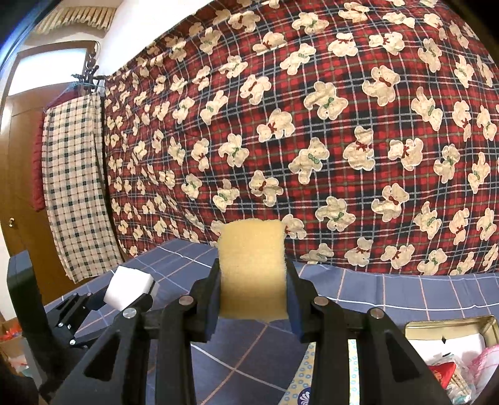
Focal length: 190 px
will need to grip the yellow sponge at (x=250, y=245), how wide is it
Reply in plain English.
The estimated width of the yellow sponge at (x=250, y=245) is 37 mm.
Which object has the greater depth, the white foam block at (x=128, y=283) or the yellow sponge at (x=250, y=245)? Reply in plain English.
In this photo, of the white foam block at (x=128, y=283) and the yellow sponge at (x=250, y=245), the more distant one is the white foam block.
